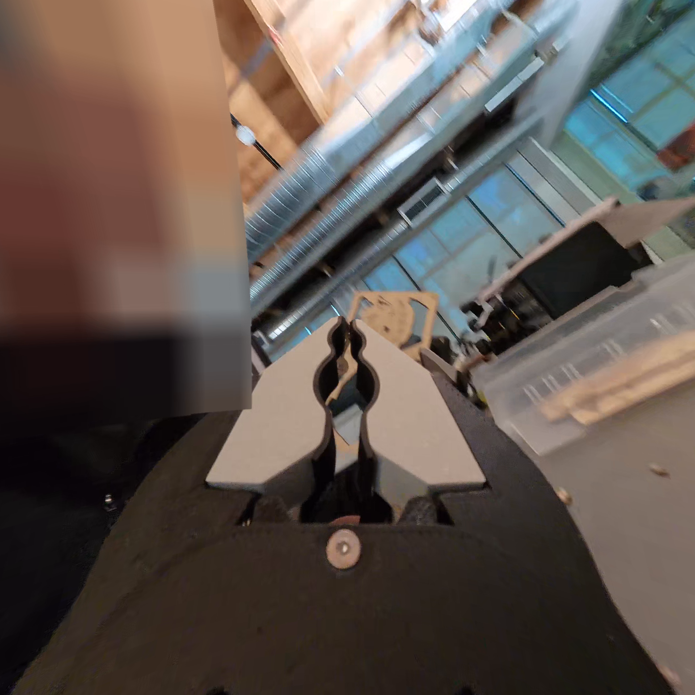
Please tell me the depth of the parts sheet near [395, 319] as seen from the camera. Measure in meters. 0.29
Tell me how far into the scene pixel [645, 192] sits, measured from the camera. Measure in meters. 3.84
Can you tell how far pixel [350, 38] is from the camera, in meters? 2.47
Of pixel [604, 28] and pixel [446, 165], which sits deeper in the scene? pixel [446, 165]
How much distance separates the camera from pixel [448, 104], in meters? 3.00
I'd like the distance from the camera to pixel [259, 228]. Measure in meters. 2.89
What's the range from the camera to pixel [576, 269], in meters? 0.56
